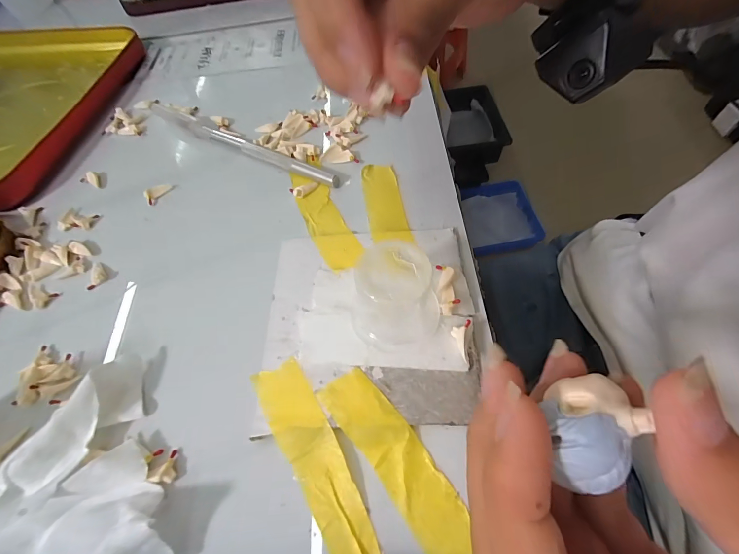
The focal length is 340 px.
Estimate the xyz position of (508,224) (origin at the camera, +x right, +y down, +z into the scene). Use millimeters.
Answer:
(423, -161, 1048)

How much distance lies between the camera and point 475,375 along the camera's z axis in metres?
0.137

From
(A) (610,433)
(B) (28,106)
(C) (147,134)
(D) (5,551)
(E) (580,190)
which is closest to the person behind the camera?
(A) (610,433)

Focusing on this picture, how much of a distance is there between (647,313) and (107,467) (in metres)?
0.323

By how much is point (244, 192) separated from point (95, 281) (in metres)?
0.090

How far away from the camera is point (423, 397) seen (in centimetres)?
13.4

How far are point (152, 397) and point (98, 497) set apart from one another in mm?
37

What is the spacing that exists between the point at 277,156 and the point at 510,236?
94.8 centimetres

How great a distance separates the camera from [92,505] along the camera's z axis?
12.5cm

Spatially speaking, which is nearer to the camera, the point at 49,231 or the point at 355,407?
the point at 355,407

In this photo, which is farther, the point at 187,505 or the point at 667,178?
the point at 667,178

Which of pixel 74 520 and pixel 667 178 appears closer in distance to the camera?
pixel 74 520

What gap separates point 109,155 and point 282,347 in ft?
0.656

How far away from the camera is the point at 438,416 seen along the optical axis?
13.0cm

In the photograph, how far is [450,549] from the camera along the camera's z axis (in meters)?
0.112

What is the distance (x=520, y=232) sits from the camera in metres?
1.021

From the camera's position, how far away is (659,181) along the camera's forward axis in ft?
1.815

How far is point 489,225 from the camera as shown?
1.063 metres

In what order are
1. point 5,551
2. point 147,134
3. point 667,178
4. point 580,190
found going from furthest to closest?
point 580,190 → point 667,178 → point 147,134 → point 5,551

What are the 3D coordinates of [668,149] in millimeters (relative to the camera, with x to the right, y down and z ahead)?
(439, -187, 504)

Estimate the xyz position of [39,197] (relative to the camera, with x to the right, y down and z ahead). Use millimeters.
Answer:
(-206, -49, 215)

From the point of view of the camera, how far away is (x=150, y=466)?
0.130 m

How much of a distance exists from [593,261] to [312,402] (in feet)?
0.924
